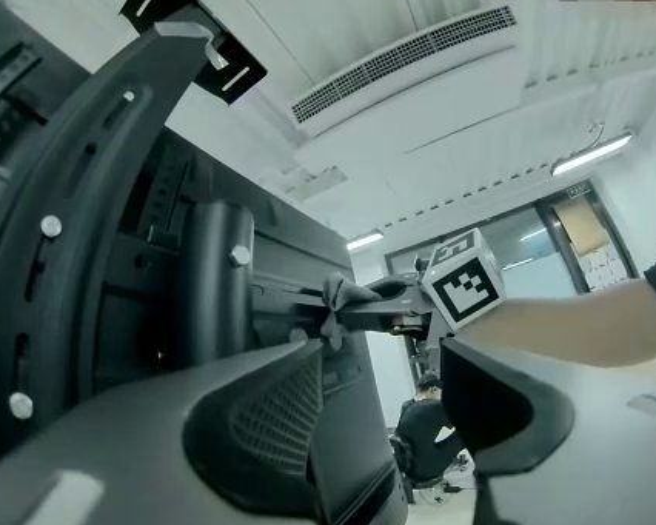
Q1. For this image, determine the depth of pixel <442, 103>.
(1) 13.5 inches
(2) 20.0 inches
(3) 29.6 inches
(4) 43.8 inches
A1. 4

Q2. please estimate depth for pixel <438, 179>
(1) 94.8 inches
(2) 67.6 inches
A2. 1

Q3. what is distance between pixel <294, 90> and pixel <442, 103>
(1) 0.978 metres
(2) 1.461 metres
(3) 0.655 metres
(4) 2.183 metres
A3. 1

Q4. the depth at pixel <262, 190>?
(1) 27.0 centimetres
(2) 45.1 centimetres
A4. 2

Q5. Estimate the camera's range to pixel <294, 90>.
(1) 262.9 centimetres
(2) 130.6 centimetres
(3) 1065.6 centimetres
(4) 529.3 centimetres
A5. 2

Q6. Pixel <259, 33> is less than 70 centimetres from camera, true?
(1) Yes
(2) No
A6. 2

